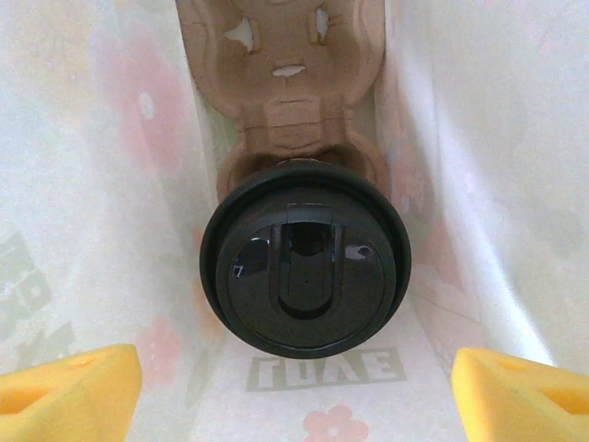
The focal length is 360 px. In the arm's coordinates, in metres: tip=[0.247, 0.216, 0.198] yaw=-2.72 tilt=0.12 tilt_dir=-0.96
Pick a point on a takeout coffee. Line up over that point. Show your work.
Takeout coffee: pixel (304, 269)
Spot straight below the gripper: (300, 279)
Gap right in the image ~ 0.001 m
Gap up in the image ~ 0.005 m
Image right, in the arm's axes = (cos(yaw), sin(yaw)) = (cos(-2.72), sin(-2.72)) = (-0.912, -0.409)
Image up, in the arm's axes = (-sin(yaw), cos(yaw)) = (0.409, -0.912)
Move = gap right * image right + gap up * image up = 0.001 * (-0.912, -0.409) + 0.005 * (0.409, -0.912) = (0.001, -0.005) m
New position = tip + move = (0.247, 0.216) + (0.001, -0.005) = (0.248, 0.211) m
Length of the move = sqrt(0.001**2 + (-0.005)**2) = 0.005 m
Lined up before moving (within 0.02 m)? 0.005 < 0.02, so yes
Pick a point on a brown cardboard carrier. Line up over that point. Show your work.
Brown cardboard carrier: pixel (281, 87)
Spot straight below the gripper: (300, 279)
Gap right in the image ~ -0.014 m
Gap up in the image ~ 0.074 m
Image right, in the arm's axes = (cos(yaw), sin(yaw)) = (cos(-2.72), sin(-2.72)) = (-0.912, -0.409)
Image up, in the arm's axes = (-sin(yaw), cos(yaw)) = (0.409, -0.912)
Move = gap right * image right + gap up * image up = -0.014 * (-0.912, -0.409) + 0.074 * (0.409, -0.912) = (0.043, -0.062) m
New position = tip + move = (0.247, 0.216) + (0.043, -0.062) = (0.290, 0.154) m
Length of the move = sqrt(0.043**2 + (-0.062)**2) = 0.075 m
Lined up before moving (within 0.02 m)? 0.075 >= 0.02, so no
